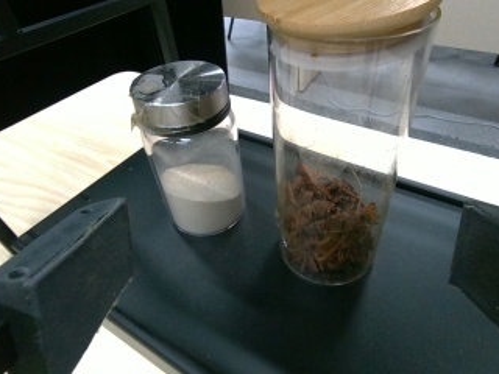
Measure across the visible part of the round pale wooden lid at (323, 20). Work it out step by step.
True size ~ 5.1 cm
Edges: (264, 20), (421, 20)
Apparent size = 421 - 264 = 157 px
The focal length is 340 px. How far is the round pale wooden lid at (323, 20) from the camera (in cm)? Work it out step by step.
Depth = focal length * true size / apparent size = 340 * 5.1 / 157 = 11.0 cm
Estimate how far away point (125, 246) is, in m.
0.085
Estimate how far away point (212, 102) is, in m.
0.184
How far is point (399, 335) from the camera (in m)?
0.187
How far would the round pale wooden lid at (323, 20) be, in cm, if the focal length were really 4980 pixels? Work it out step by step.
Depth = focal length * true size / apparent size = 4980 * 5.1 / 157 = 161.8 cm
